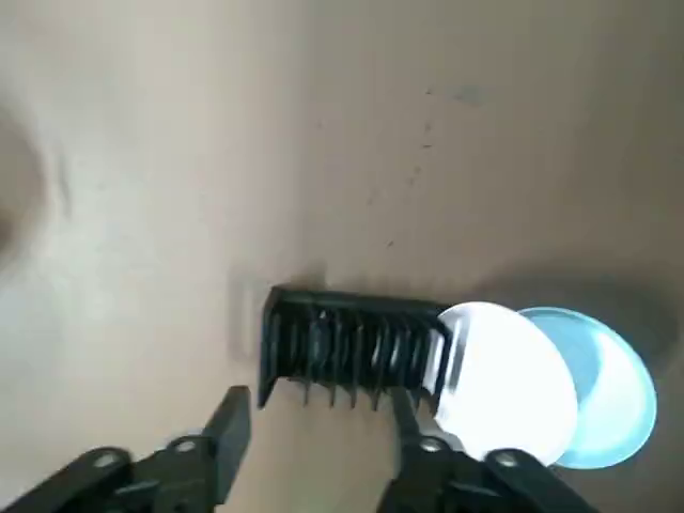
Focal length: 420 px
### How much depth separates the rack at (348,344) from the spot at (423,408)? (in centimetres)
7.9 cm

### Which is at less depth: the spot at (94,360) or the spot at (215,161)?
the spot at (215,161)

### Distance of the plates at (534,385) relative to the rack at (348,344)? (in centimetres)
20.7 cm

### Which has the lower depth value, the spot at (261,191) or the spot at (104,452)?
the spot at (104,452)

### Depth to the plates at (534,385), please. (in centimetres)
44.4 cm

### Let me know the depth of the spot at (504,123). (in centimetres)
45.5 cm

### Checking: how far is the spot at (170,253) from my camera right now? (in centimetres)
49.8 cm

